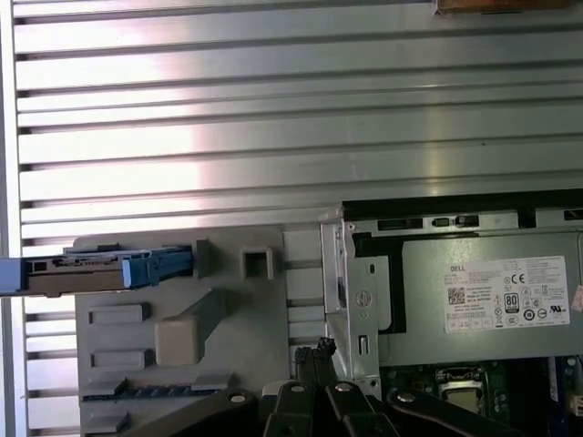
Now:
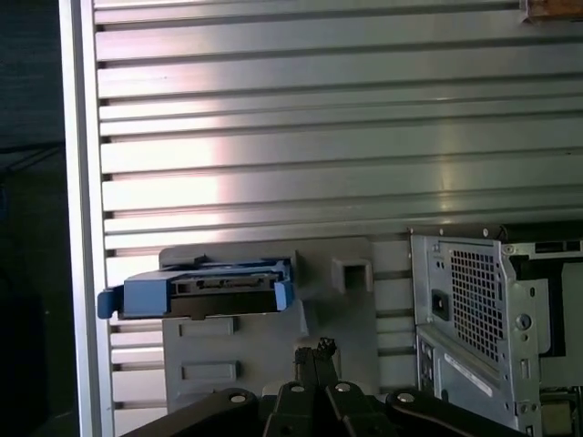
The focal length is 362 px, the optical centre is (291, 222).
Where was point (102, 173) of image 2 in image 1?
[20, 163]
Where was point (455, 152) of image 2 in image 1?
[368, 142]
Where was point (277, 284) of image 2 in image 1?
[124, 261]
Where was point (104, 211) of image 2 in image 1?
[21, 201]
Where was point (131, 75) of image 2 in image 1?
[49, 67]
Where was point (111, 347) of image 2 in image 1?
[26, 335]
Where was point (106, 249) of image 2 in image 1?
[22, 238]
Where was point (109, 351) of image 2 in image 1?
[24, 340]
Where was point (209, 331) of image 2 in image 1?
[119, 319]
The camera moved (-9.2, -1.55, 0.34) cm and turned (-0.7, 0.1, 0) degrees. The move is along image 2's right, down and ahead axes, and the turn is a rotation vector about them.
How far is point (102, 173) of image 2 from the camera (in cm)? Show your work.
Match in image 1: (20, 163)
Lens distortion: small
Corrected for the turn = (20, 163) rotated by (0.7, -0.1, 0) degrees = (18, 158)
Shift in x = 18 - 102 = -84 px
Pixels from centre = 18 - 291 = -273 px
Depth = (focal length * move right - pixels from centre * move ahead) / shift = (362 * (-9.2) - (-273) * 0.34) / (-84) = (-3330.4 - (-92.82)) / (-84) = -3237.58 / (-84) = 38.5 cm
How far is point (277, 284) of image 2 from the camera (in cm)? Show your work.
Match in image 1: (124, 261)
Lens distortion: small
Corrected for the turn = (124, 261) rotated by (0.7, -0.1, 0) degrees = (123, 257)
Shift in x = 123 - 277 = -154 px
Pixels from centre = 123 - 291 = -168 px
Depth = (focal length * move right - pixels from centre * move ahead) / shift = (362 * (-9.2) - (-168) * 0.34) / (-154) = (-3330.4 - (-57.12)) / (-154) = -3273.28 / (-154) = 21.3 cm
